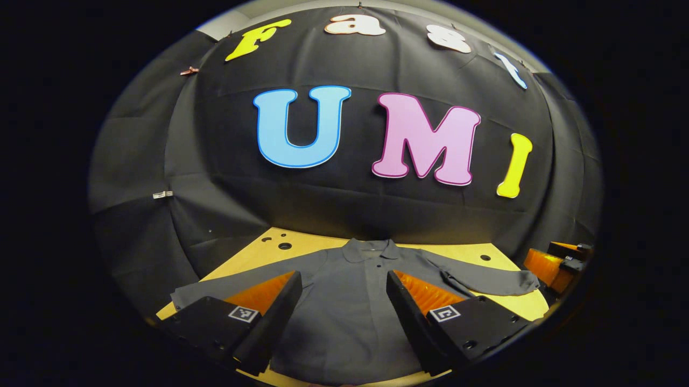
The photo places the surface at (443, 156) at a depth of 475 mm.
The camera sees the surface at (428, 121) at a depth of 439 mm.
In camera coordinates, the surface at (372, 208) has a depth of 604 mm.
From where the picture was taken, the surface at (260, 121) is about 509 mm away.
In terms of distance to the camera, between the surface at (416, 215) and the surface at (234, 221) the larger belongs to the surface at (234, 221).
